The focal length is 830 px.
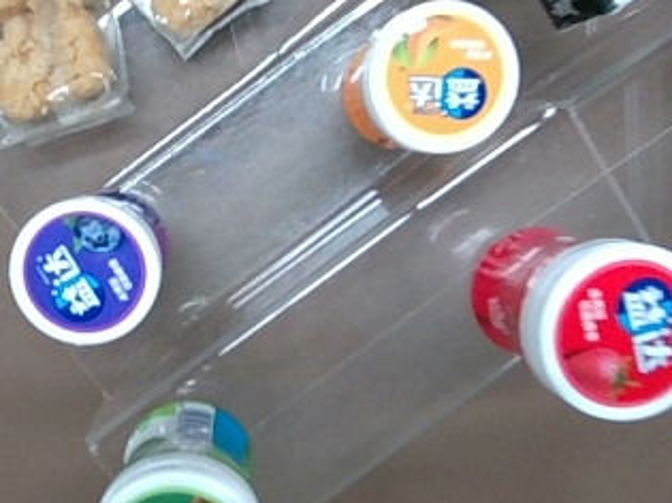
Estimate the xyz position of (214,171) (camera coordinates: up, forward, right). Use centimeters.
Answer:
(4.5, 45.7, -6.9)

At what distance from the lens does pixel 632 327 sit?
10.00 inches

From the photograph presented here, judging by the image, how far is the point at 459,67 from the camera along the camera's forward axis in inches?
11.86

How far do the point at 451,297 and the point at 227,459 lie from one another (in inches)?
4.53

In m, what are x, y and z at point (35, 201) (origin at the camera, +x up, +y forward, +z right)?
(0.028, 0.450, -0.170)

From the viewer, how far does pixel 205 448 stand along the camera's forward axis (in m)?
0.269

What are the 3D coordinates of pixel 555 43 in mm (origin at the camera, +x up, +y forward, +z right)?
(113, 463, 118)

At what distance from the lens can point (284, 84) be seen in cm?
45.6

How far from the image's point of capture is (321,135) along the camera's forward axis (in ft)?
1.515

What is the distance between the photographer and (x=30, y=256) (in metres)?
0.289

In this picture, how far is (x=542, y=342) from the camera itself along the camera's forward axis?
0.828 ft

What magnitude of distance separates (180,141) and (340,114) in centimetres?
9.0

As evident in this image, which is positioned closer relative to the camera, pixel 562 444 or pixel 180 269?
pixel 180 269

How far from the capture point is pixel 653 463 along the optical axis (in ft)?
1.671

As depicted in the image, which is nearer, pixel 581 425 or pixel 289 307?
pixel 289 307

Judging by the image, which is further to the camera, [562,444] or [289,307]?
[562,444]

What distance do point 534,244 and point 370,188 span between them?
170 millimetres

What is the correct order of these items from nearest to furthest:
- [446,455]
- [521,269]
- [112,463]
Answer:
[521,269] < [112,463] < [446,455]

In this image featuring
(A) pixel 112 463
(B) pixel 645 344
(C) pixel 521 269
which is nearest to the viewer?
(B) pixel 645 344

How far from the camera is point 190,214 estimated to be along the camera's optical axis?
0.458m

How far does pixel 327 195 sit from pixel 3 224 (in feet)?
0.606

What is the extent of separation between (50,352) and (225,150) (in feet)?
0.509

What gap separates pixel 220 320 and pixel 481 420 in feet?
0.545
